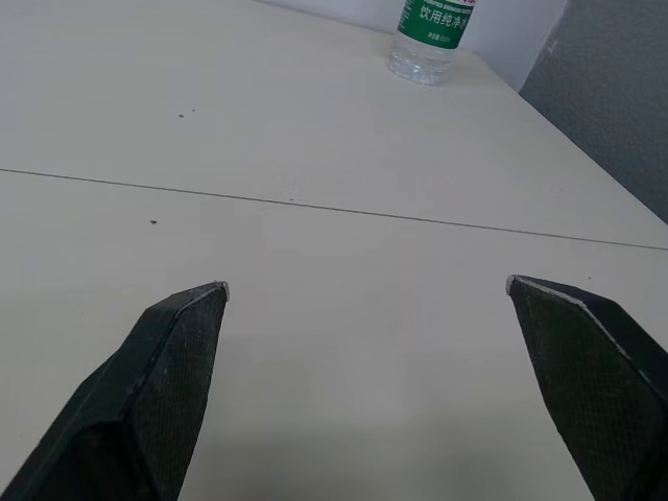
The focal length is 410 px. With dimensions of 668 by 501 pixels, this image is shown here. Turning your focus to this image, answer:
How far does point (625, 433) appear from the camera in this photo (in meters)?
0.06

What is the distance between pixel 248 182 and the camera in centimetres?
21.8

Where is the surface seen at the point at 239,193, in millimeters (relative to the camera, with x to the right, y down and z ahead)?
(-48, -31, 208)

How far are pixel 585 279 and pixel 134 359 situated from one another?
0.24 metres

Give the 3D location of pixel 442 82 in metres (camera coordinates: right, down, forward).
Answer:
(0.122, -0.191, 0.450)

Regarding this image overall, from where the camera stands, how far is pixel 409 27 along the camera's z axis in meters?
0.40

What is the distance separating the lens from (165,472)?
66 mm

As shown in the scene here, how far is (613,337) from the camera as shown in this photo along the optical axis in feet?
0.21

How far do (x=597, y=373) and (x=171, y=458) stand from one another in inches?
2.93

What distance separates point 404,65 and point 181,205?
325 mm

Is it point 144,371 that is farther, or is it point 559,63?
point 559,63

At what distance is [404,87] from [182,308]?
38.7 cm

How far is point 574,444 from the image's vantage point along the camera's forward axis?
0.08m

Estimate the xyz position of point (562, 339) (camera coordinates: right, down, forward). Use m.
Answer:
(0.045, 0.017, 0.079)

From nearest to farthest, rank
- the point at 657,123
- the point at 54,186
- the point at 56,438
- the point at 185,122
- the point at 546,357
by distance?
the point at 56,438
the point at 546,357
the point at 54,186
the point at 185,122
the point at 657,123

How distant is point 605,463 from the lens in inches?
2.66

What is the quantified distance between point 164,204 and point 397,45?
0.34m

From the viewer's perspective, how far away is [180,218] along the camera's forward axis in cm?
18.4

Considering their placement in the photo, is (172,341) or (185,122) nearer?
(172,341)

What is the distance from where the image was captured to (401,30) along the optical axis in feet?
1.35

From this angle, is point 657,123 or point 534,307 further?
point 657,123

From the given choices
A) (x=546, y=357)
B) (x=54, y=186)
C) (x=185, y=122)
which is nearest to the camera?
(x=546, y=357)

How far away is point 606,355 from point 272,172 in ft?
0.63
